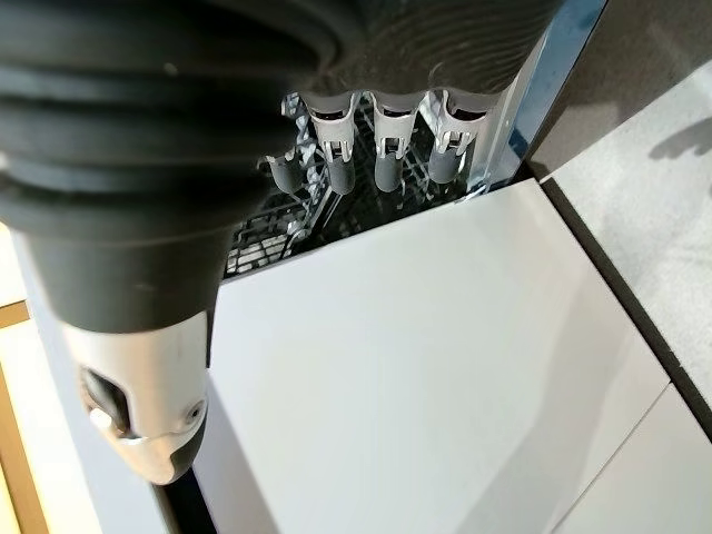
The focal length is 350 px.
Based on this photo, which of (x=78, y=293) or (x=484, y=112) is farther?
(x=484, y=112)

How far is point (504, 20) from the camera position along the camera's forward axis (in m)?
0.069

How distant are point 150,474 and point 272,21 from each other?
0.108 m

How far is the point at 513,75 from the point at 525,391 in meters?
0.491

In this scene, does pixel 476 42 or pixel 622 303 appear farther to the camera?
pixel 622 303

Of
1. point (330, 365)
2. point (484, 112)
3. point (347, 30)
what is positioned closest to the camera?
point (347, 30)

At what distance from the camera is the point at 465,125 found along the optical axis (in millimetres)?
133

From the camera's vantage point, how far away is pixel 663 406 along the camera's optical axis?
571mm

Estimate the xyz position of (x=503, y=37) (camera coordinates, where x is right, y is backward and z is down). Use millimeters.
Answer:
(34, -72, -51)

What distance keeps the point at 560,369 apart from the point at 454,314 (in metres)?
0.186

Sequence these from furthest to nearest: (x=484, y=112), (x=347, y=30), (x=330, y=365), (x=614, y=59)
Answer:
1. (x=614, y=59)
2. (x=330, y=365)
3. (x=484, y=112)
4. (x=347, y=30)

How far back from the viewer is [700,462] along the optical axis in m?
0.562

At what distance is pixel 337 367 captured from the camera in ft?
1.322

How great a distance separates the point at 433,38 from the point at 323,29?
2.5 centimetres

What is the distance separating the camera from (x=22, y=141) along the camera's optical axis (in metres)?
0.047

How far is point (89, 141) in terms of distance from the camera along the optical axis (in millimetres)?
48

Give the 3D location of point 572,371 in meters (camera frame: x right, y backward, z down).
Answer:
(0.347, -0.525, 0.129)

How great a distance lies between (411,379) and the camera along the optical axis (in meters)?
0.431

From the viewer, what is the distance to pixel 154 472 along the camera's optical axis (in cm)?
9.5

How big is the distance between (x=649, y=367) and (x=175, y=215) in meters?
0.778

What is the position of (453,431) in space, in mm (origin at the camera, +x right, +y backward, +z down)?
(139, -428, 178)

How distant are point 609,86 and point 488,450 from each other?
0.611 m

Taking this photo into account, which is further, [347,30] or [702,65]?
[702,65]
